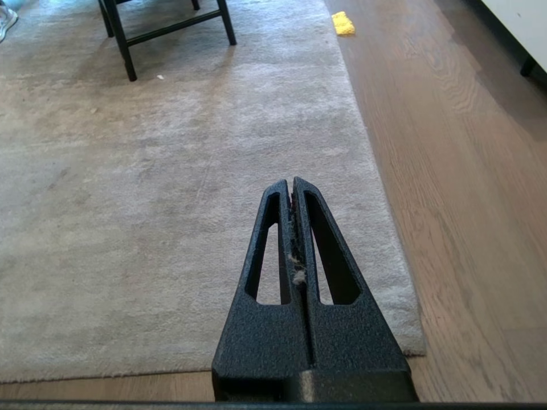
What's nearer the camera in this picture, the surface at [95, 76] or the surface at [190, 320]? surface at [190, 320]
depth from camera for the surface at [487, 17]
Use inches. 54.8
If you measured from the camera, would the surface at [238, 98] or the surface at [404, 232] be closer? surface at [404, 232]
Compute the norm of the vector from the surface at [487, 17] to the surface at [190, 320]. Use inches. 58.2
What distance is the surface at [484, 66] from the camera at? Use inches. 47.6
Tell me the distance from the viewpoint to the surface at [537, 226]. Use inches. 32.9
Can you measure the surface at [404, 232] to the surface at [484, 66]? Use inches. 28.6
